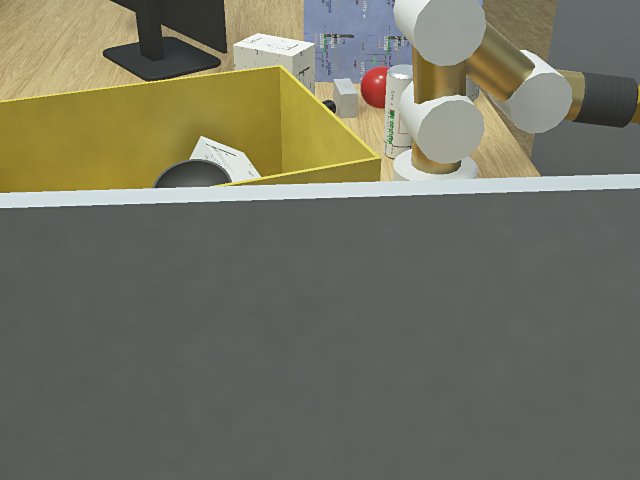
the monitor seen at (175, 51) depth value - 1.524 meters
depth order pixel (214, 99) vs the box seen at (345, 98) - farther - the box seen at (345, 98)
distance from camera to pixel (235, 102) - 0.974 meters
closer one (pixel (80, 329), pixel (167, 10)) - pixel (80, 329)
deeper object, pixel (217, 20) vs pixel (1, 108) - pixel (217, 20)
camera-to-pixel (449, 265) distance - 0.509 meters
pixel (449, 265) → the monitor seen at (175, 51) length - 1.159 meters
